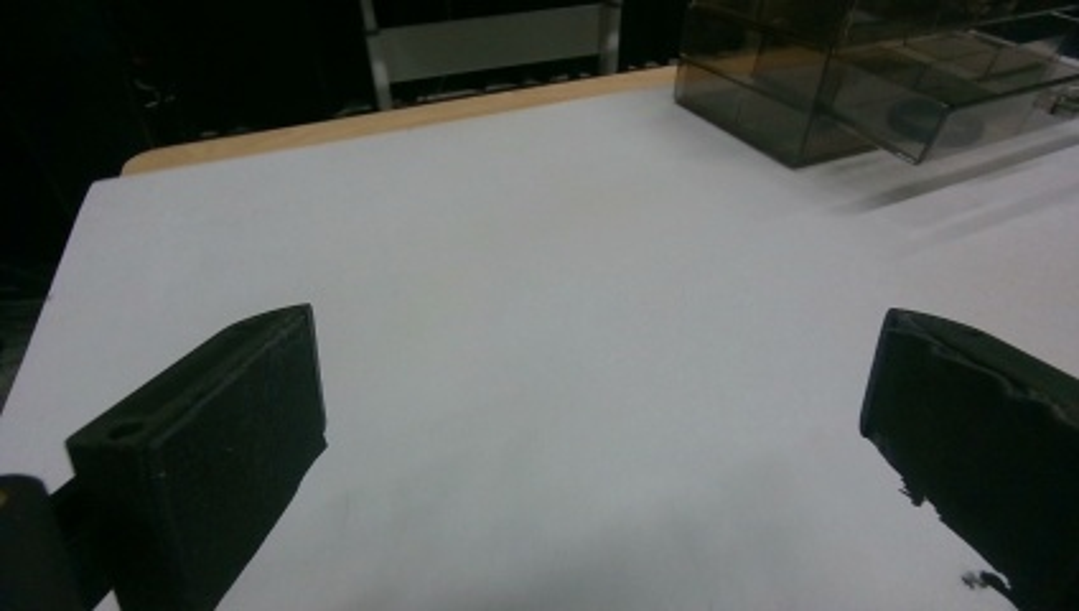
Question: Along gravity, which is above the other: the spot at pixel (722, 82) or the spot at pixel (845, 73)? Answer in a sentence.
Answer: Of the spot at pixel (722, 82) and the spot at pixel (845, 73), the spot at pixel (845, 73) is higher.

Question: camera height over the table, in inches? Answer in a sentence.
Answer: The lens's height over the table is 6.5 in.

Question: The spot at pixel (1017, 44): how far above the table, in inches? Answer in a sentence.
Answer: Relative to the table, the height of the spot at pixel (1017, 44) is 2.1 in.

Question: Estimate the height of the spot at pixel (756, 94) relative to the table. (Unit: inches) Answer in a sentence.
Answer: Measured up from the table, the spot at pixel (756, 94) is at 1.4 in.

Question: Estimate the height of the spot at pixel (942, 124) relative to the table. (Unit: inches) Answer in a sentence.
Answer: The spot at pixel (942, 124) is 2.1 in above the table.

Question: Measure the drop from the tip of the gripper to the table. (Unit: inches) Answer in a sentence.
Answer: The tool tip's height over the table is 3.3 in.

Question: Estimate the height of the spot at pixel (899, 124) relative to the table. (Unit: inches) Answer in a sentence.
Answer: The spot at pixel (899, 124) is 1.9 in above the table.

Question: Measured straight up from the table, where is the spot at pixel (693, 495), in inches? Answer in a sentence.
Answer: Relative to the table, the height of the spot at pixel (693, 495) is 0.0 in.

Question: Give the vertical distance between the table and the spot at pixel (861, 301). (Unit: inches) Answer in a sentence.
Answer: The spot at pixel (861, 301) is 0.0 in above the table.

